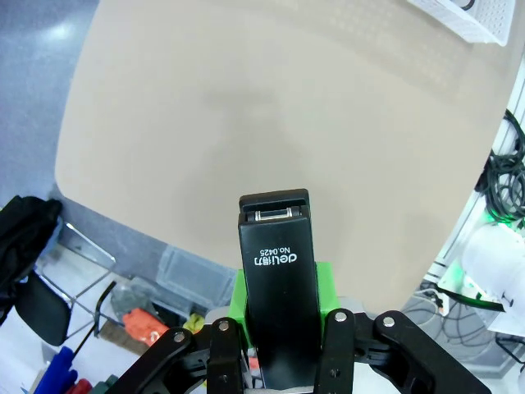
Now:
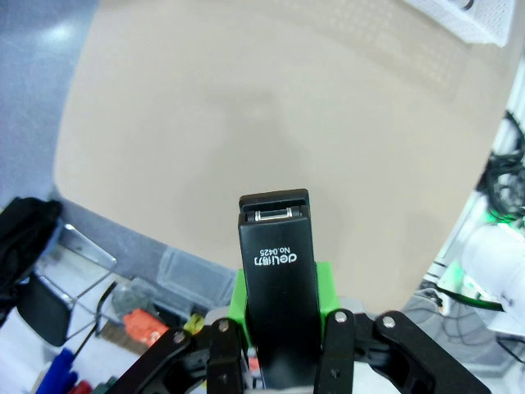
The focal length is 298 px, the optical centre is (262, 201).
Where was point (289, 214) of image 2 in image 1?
moved
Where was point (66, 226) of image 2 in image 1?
[66, 225]
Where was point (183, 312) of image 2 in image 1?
[182, 311]
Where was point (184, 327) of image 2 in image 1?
[184, 326]
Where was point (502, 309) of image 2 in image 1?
[503, 310]
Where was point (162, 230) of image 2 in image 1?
[161, 229]
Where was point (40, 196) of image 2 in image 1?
[40, 195]
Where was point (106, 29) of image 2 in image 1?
[106, 27]
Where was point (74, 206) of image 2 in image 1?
[74, 205]
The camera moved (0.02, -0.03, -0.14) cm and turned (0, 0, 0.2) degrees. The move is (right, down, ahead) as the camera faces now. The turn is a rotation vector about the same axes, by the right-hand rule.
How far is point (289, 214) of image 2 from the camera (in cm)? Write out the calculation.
In image 1: it moved, so can't triangulate
Depth by eye ≈ 11.8 cm
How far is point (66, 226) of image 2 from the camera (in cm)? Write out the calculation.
In image 1: (66, 225)
Lens distortion: too large to triangulate
Depth by eye ≈ 143.1 cm
